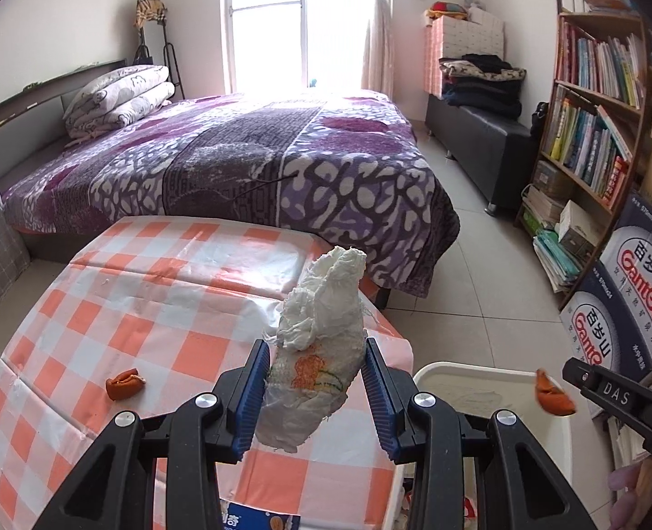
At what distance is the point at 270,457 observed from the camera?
0.202 meters

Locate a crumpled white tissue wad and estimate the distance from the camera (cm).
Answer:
(320, 333), 10.1 cm

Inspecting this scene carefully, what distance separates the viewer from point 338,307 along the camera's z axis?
0.103 meters

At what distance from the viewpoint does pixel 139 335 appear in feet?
0.947

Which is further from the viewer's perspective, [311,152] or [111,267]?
[311,152]

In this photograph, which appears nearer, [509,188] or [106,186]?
[106,186]

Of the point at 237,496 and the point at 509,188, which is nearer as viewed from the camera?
the point at 237,496

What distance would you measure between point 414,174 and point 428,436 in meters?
0.472

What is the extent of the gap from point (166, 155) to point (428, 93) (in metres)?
2.203

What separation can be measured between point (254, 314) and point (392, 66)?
7.465 feet

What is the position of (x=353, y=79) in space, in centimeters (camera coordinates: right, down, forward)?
(25.1, -160.7, 204.1)

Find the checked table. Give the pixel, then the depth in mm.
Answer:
(147, 305), 321 mm

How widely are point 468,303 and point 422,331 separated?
0.602 ft

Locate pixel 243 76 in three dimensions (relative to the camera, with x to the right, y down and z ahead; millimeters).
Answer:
(-741, -1770, 2104)

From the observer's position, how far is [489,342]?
0.596 metres

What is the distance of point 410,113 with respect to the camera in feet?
6.904

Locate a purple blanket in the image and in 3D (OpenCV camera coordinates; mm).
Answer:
[274, 159], at (-93, -194, 483)

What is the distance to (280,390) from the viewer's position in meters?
0.096

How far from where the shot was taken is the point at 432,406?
0.071 m

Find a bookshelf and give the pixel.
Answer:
[593, 128]

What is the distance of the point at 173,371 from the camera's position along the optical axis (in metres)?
0.259
